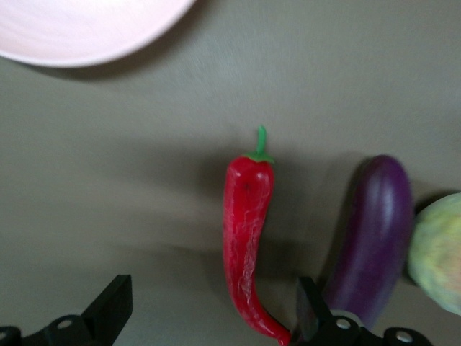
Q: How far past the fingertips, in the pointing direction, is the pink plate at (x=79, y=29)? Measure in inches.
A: 0.7 inches
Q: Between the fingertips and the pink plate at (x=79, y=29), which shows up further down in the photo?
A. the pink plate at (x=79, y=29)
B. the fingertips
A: B
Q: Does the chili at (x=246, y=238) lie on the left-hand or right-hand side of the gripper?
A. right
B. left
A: A
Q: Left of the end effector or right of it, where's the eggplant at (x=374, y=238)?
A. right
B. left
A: A
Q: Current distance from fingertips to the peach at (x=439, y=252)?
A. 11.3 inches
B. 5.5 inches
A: B
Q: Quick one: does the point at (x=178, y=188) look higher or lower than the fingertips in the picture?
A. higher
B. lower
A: A
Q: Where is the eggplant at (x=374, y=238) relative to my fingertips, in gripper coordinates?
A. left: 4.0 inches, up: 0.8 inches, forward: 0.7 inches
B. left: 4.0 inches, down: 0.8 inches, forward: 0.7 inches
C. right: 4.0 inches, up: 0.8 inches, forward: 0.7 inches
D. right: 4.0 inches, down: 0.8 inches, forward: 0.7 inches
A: C
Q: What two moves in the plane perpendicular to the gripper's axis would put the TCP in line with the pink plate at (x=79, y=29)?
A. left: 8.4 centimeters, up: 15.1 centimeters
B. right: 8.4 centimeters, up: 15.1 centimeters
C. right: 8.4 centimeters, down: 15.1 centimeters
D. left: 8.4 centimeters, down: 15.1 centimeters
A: A
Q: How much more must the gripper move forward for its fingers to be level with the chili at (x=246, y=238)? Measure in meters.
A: 0.020 meters
